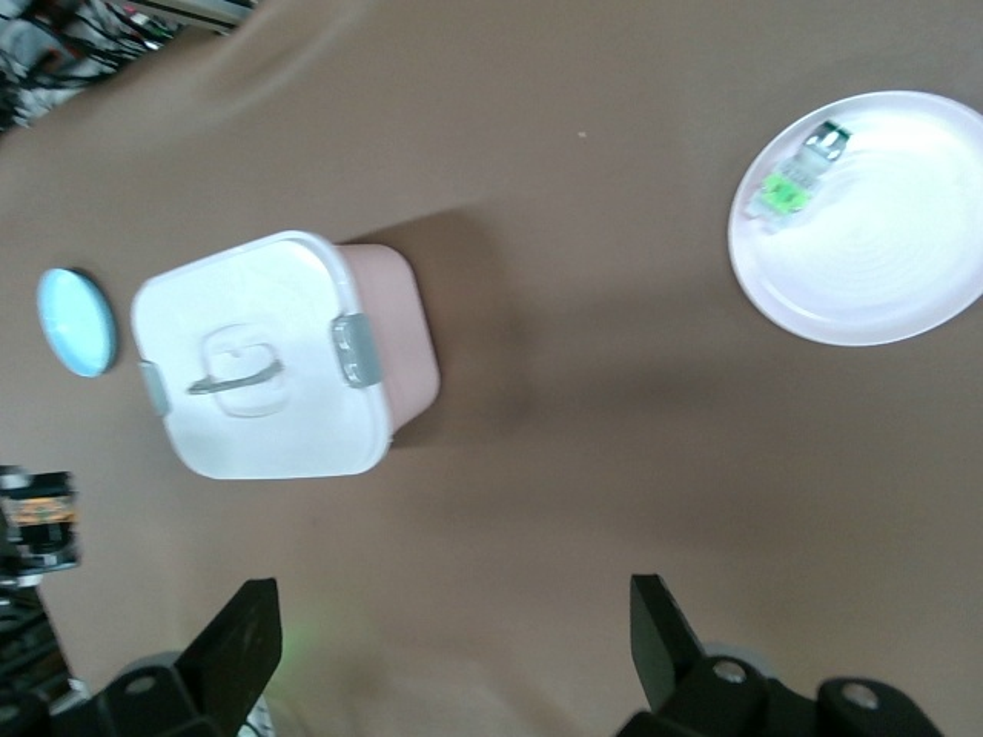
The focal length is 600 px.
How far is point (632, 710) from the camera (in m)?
0.681
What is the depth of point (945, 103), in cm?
40.5
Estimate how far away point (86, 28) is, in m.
0.795
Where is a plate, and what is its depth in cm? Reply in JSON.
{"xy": [876, 264], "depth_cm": 45.5}
